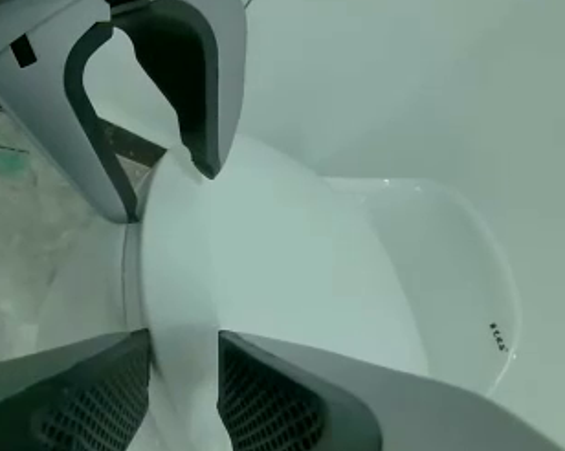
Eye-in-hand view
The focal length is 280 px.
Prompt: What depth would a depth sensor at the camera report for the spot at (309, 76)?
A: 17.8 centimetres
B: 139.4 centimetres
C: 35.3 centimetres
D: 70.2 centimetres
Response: D

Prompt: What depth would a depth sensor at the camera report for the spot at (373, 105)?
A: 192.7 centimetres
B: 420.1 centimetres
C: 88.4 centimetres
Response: C

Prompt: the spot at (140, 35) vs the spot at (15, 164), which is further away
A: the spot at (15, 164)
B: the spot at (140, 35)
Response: A

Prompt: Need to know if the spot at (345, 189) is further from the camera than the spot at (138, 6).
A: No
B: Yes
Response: B

